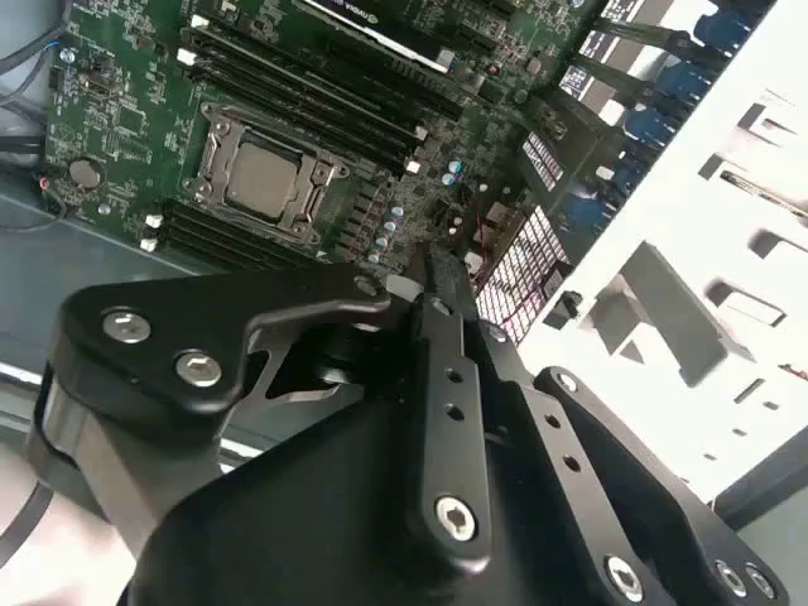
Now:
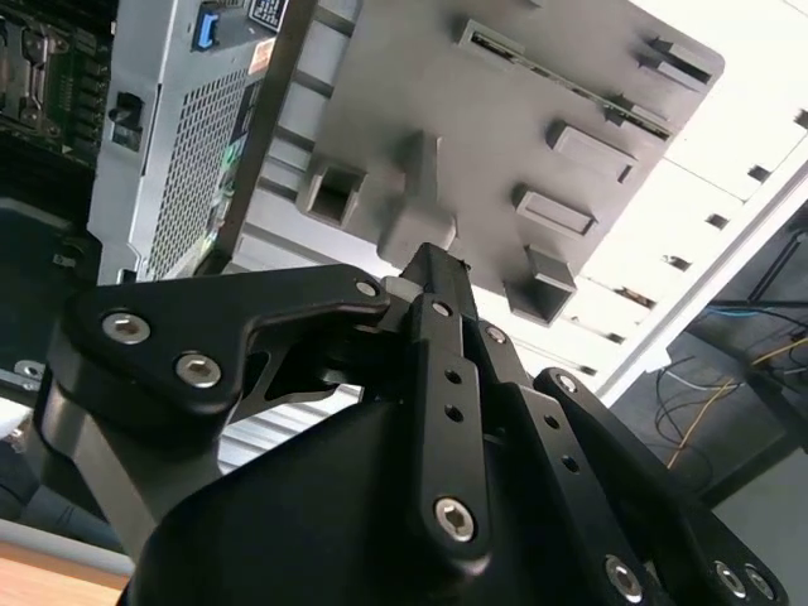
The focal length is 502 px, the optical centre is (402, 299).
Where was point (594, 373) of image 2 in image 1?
[745, 435]
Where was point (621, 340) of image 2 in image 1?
[776, 407]
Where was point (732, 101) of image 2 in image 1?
out of view
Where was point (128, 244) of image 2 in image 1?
hidden
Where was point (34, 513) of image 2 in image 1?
hidden
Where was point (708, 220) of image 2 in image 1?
out of view
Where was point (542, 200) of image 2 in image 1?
[740, 298]
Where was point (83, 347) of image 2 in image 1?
on the gripper
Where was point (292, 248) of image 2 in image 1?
hidden
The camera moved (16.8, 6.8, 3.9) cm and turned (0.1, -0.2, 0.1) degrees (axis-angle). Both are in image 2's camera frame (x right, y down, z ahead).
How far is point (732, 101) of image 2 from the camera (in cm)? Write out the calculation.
Same point in image 1: out of view, so can't triangulate
Estimated depth ≈ 32.0 cm
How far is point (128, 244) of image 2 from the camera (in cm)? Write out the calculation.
Same point in image 1: hidden, so can't triangulate
Estimated depth ≈ 20.5 cm
